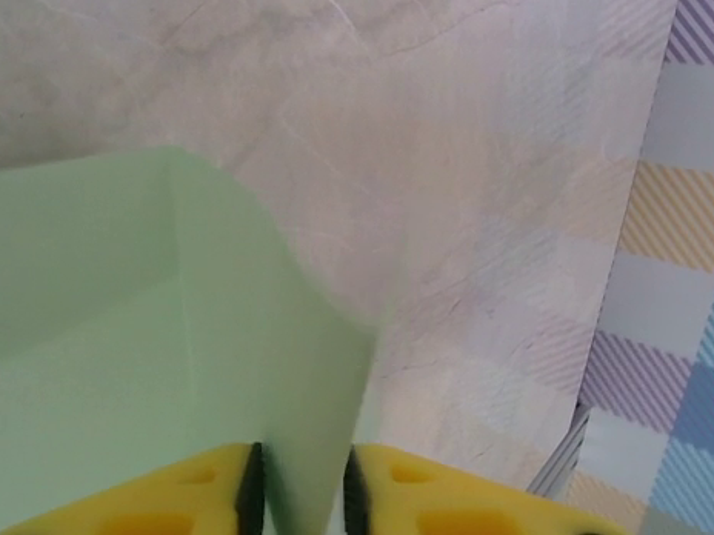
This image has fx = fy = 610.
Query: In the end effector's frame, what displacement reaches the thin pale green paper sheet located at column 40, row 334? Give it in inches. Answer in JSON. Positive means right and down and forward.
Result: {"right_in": -2.0, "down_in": -0.2, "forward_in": 1.2}
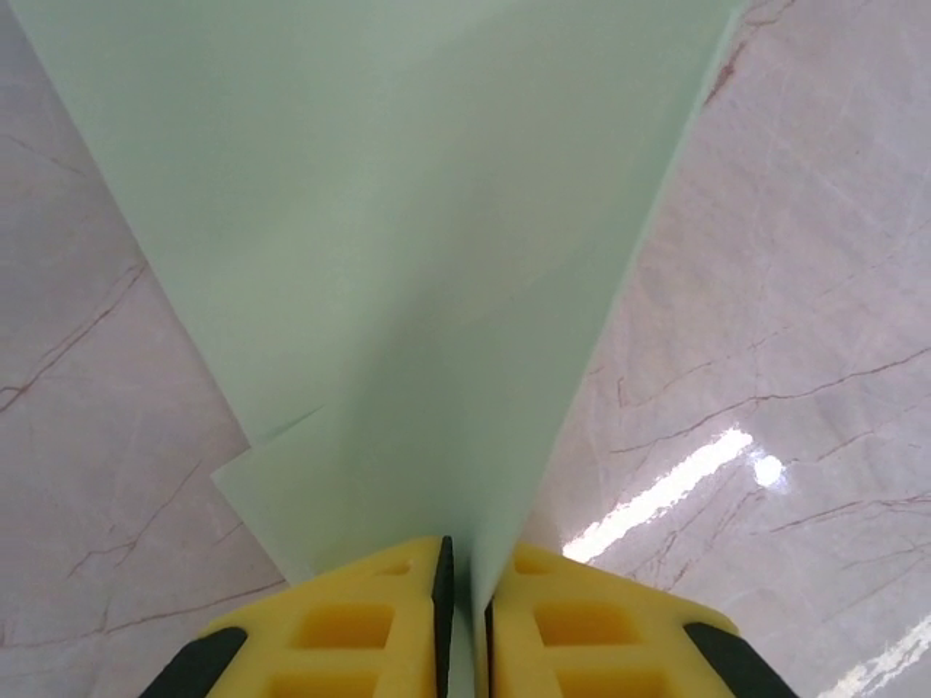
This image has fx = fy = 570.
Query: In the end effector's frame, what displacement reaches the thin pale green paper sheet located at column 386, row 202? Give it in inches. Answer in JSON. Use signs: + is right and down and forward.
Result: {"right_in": -0.5, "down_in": -2.1, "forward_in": 1.0}
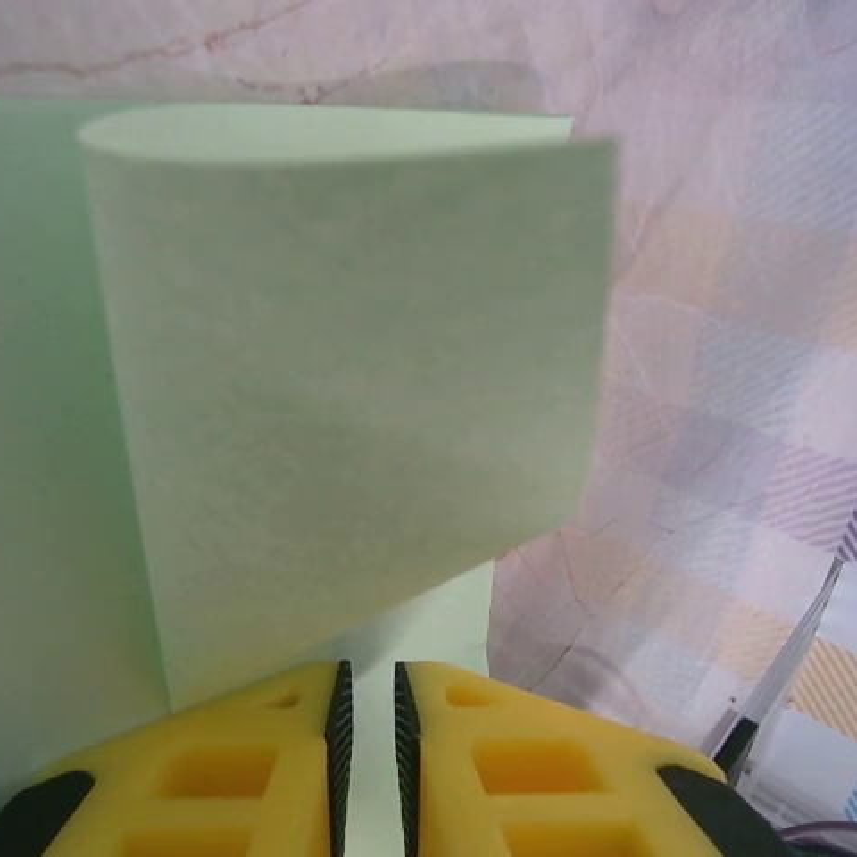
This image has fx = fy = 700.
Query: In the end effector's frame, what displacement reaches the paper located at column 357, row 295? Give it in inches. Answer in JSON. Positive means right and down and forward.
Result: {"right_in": -0.1, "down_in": -2.1, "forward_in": 0.0}
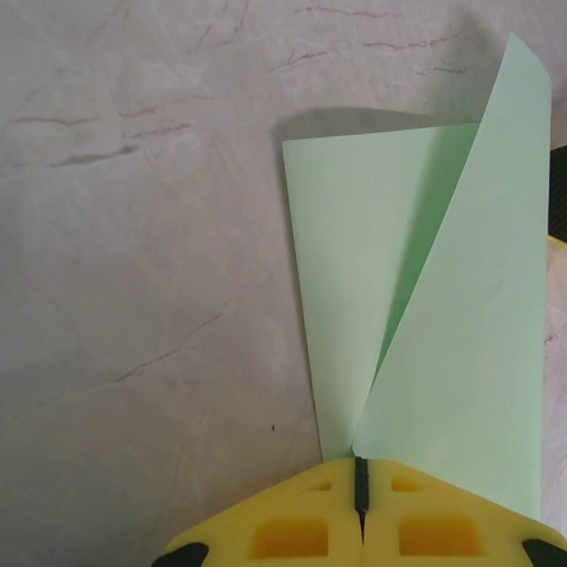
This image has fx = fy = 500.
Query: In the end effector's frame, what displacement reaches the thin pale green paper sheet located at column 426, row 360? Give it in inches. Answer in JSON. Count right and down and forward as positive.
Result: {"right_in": 0.5, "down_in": -0.7, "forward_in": 0.6}
